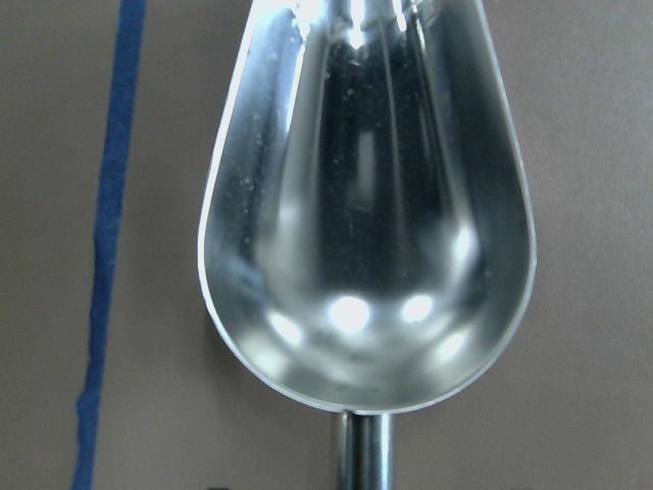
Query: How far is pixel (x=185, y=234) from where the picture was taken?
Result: 182 millimetres
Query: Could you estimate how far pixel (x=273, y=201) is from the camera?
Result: 161 millimetres
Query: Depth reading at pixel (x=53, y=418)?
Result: 184 millimetres
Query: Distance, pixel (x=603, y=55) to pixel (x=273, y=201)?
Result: 138 millimetres
